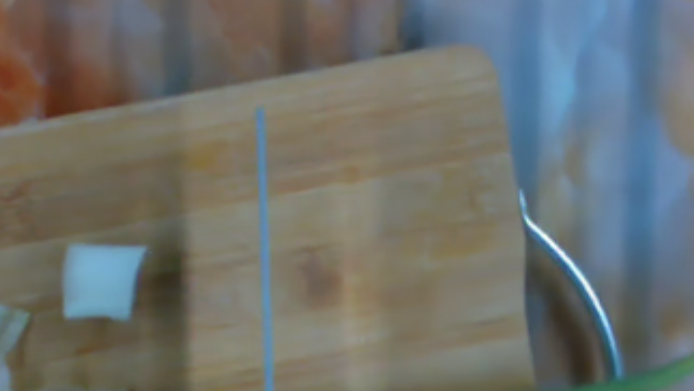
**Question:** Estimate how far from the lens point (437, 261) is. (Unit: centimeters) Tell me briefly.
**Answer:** Along the camera's viewing axis, point (437, 261) is 33 cm out.

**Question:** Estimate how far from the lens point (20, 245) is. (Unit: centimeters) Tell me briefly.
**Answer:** Along the camera's viewing axis, point (20, 245) is 32 cm out.

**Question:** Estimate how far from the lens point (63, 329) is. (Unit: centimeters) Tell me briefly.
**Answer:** Along the camera's viewing axis, point (63, 329) is 32 cm out.

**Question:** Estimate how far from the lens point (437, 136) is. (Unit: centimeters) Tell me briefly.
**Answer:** Along the camera's viewing axis, point (437, 136) is 32 cm out.

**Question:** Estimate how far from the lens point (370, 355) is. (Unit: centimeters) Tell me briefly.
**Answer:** Along the camera's viewing axis, point (370, 355) is 32 cm out.

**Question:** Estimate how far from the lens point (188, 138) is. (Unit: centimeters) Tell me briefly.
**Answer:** Along the camera's viewing axis, point (188, 138) is 32 cm out.

